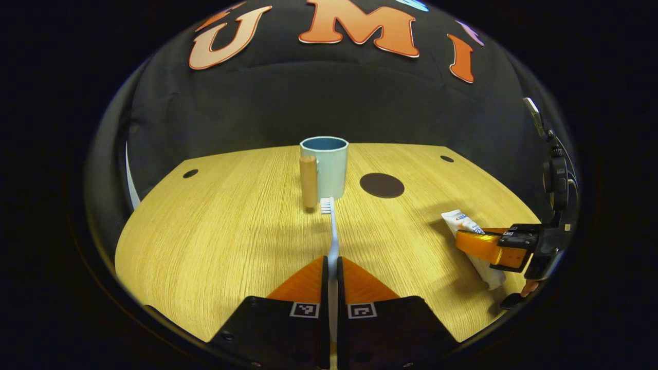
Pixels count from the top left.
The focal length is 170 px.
What depth does the camera see the spot at (263, 271) at? (in cm) Format: JSON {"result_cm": 17.3}
Please estimate how far the dark round coaster @ (381, 185) lies from the toothpaste @ (465, 222). (in cm) Format: JSON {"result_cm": 19.6}
Who's farther from the camera here, the dark round coaster @ (381, 185) or the wooden desktop @ (231, 246)? Format: JSON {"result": "dark round coaster"}
Of the spot at (296, 180) and the toothpaste @ (465, 222), which is a longer way from the camera? Format: JSON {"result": "spot at (296, 180)"}
Find the depth of the pale blue cup @ (329, 167). (in cm) Format: JSON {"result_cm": 24.9}
The spot at (311, 116) vs the spot at (247, 264), which is nearer the lens? Format: JSON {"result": "spot at (247, 264)"}
